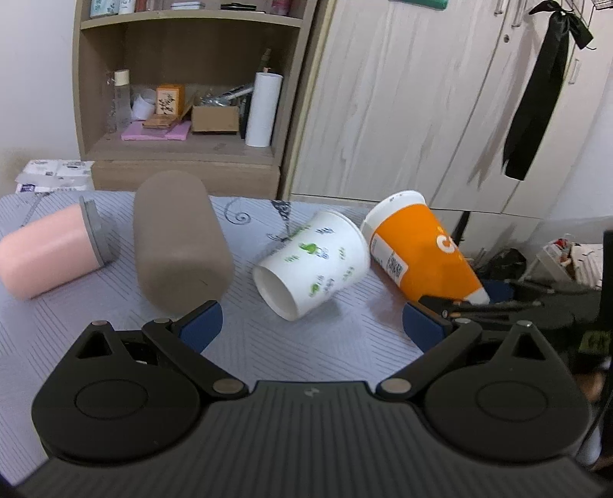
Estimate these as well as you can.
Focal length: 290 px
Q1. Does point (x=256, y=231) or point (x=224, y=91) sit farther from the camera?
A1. point (x=224, y=91)

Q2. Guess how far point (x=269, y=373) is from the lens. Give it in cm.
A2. 19.0 cm

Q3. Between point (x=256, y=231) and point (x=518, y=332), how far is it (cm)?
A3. 26.5 cm

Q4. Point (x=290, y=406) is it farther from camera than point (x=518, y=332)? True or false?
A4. false

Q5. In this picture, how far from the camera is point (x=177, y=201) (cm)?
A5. 20.2 cm

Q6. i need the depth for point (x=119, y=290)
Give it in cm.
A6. 20.4 cm

